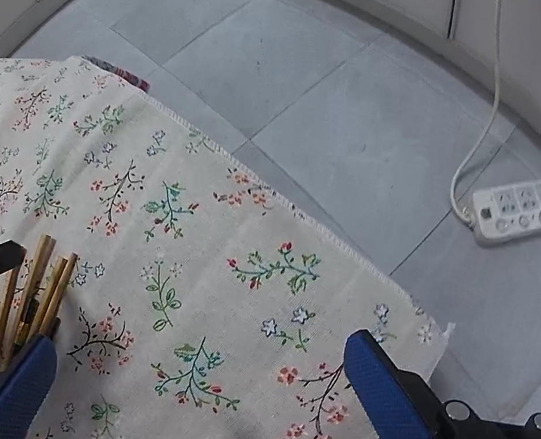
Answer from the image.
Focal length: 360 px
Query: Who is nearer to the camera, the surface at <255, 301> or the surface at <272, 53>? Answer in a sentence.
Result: Of the surface at <255, 301> and the surface at <272, 53>, the lower depth value goes to the surface at <255, 301>.
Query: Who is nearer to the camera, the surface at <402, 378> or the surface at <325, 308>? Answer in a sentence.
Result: Of the surface at <402, 378> and the surface at <325, 308>, the lower depth value goes to the surface at <402, 378>.
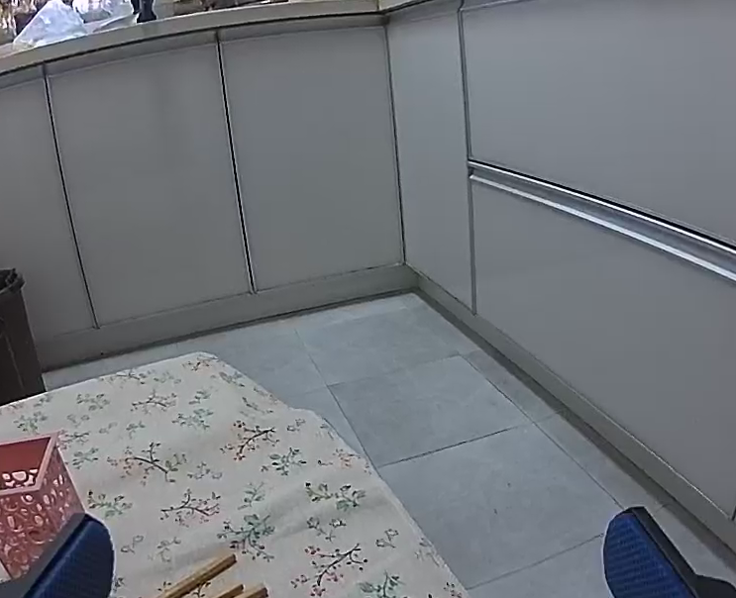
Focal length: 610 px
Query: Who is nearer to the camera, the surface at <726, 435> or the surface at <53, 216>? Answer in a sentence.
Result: Of the surface at <726, 435> and the surface at <53, 216>, the lower depth value goes to the surface at <726, 435>.
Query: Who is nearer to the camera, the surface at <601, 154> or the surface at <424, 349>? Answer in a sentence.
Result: Of the surface at <601, 154> and the surface at <424, 349>, the lower depth value goes to the surface at <601, 154>.
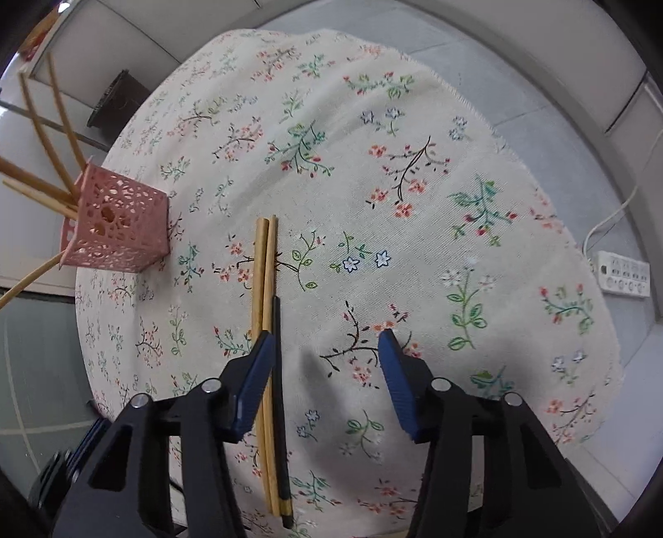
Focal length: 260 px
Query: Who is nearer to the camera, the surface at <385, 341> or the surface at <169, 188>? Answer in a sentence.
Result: Of the surface at <385, 341> and the surface at <169, 188>, the lower depth value goes to the surface at <385, 341>.
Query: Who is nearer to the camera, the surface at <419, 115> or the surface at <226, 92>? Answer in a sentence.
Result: Of the surface at <419, 115> and the surface at <226, 92>, the lower depth value goes to the surface at <419, 115>.
